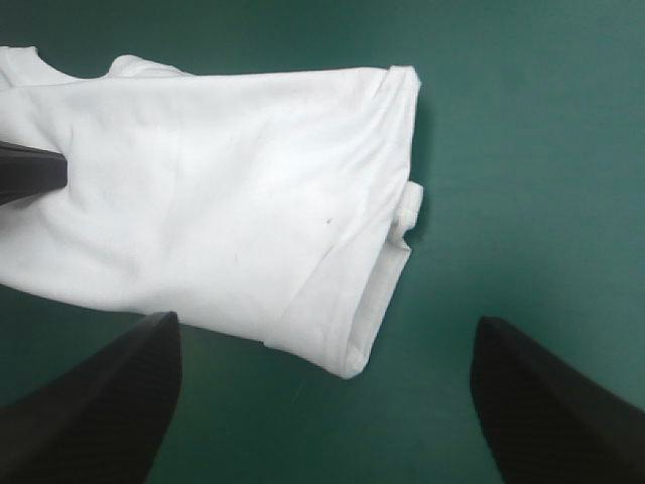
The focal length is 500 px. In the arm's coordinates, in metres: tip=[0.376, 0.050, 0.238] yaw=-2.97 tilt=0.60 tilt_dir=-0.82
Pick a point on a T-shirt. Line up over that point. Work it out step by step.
T-shirt: at (245, 204)
Where the gripper would land: (423, 316)
Offset right in the image: about -0.098 m
Offset up in the image: about 0.061 m
Image right, in the arm's axes = (cos(yaw), sin(yaw)) = (cos(-2.97), sin(-2.97)) = (-0.985, -0.171)
Image up, in the arm's axes = (-sin(yaw), cos(yaw)) = (0.171, -0.985)
Move = offset right * image right + offset up * image up = -0.098 * (-0.985, -0.171) + 0.061 * (0.171, -0.985) = (0.107, -0.043) m
New position = tip + move = (0.376, 0.050) + (0.107, -0.043) = (0.483, 0.007) m
Distance to move = sqrt(0.107^2 + (-0.043)^2) = 0.115 m
Lined up before moving (within 0.02 m)? 0.115 >= 0.02, so no
